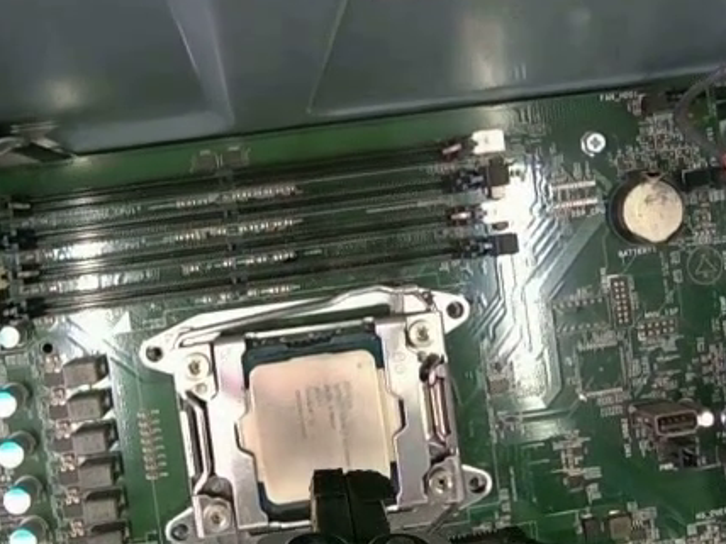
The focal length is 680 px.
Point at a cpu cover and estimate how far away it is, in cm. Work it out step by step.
Location: (431, 405)
Opposite edges: (184, 440), (453, 398)
Size in pixels = sqrt((453 - 184)^2 + (440 - 398)^2) = 272 px
Actual size ≈ 8.3 cm
Distance = focal length * actual size / size in pixels = 680 * 8.3 / 272 = 20.8 cm
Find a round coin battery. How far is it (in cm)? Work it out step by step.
Location: (643, 205)
Opposite edges: (608, 207), (684, 207)
Size in pixels = 684 - 608 = 76 px
Actual size ≈ 2.3 cm
Distance = focal length * actual size / size in pixels = 680 * 2.3 / 76 = 20.6 cm
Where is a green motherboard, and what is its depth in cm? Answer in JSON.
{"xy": [580, 338], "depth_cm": 21.5}
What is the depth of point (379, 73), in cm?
16.1
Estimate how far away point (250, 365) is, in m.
0.203
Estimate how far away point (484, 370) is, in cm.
21.3
